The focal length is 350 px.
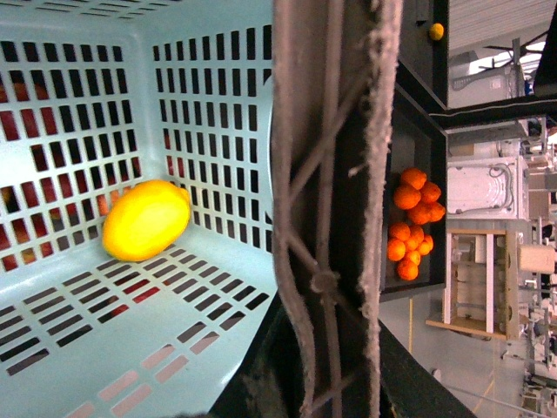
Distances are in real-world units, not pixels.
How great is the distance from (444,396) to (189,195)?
0.16 m

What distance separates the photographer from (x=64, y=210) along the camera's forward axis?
0.509 feet

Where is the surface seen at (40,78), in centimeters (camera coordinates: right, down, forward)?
(-9.8, -5.6, 14.2)

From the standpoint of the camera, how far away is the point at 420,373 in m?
0.06

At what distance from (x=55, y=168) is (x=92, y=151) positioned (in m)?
0.02

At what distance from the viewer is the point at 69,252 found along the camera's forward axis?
0.16 meters

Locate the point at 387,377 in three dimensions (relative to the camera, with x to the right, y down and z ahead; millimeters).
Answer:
(19, 28, 59)

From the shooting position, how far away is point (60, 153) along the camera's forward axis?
0.15 meters

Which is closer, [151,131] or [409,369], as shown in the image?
[409,369]

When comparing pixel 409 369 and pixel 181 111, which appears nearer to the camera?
pixel 409 369

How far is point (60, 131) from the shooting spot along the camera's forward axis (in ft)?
0.48

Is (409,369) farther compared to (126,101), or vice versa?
(126,101)

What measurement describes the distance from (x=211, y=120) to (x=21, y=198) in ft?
0.28

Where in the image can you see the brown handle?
[335, 174]

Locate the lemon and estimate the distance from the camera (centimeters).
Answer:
(146, 220), 16.7 centimeters

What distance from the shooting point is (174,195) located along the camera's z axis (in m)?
0.18

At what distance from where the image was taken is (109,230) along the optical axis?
164 mm

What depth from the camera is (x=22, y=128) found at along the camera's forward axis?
0.14m
